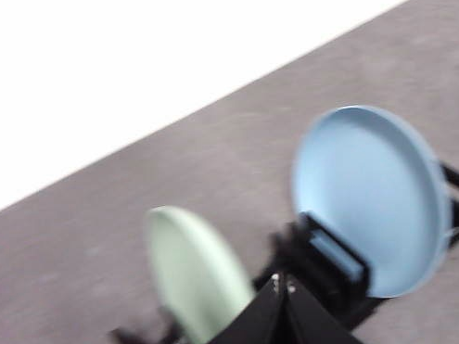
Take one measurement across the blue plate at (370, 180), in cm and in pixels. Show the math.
True span: about 19.5 cm
Edge pixels: (315, 124), (437, 264)
Span in pixels = sqrt((437 - 315)^2 + (264 - 124)^2) = 186 px
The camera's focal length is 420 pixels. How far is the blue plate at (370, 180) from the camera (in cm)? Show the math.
Distance = focal length * true span / span in pixels = 420 * 19.5 / 186 = 44.0 cm
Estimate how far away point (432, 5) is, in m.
0.960
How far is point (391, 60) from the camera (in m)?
0.824
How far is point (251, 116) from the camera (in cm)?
76.7
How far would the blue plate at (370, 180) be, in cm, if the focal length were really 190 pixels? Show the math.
Distance = focal length * true span / span in pixels = 190 * 19.5 / 186 = 19.9 cm
